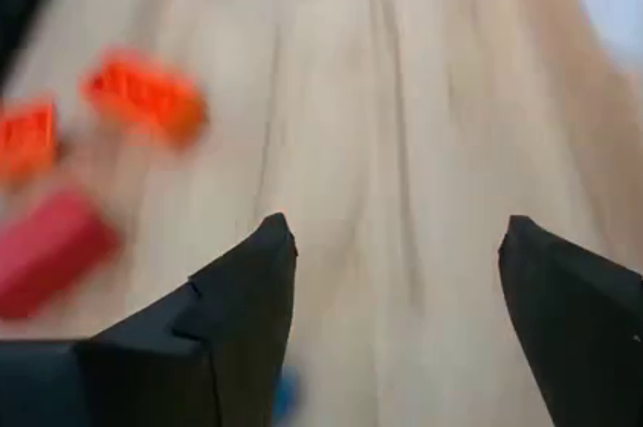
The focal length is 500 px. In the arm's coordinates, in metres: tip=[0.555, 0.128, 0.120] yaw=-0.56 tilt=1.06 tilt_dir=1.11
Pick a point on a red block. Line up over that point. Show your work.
Red block: at (31, 252)
Where the gripper would land: (424, 375)
Error right in the picture ≈ -0.153 m
Error up in the picture ≈ 0.045 m
Picture right, in the arm's axes = (cos(yaw), sin(yaw)) = (cos(-0.56), sin(-0.56)) = (0.847, -0.531)
Picture up, in the arm's axes = (-sin(yaw), cos(yaw)) = (0.531, 0.847)
Move = error right × picture right + error up × picture up = -0.153 × (0.847, -0.531) + 0.045 × (0.531, 0.847) = (-0.106, 0.119) m
Target = tip + move = (0.555, 0.128) + (-0.106, 0.119) = (0.449, 0.247) m
Length of the move = √((-0.106)² + 0.119²) = 0.159 m
Lined up before the move (within 0.02 m)? 0.159 ≥ 0.02, so no
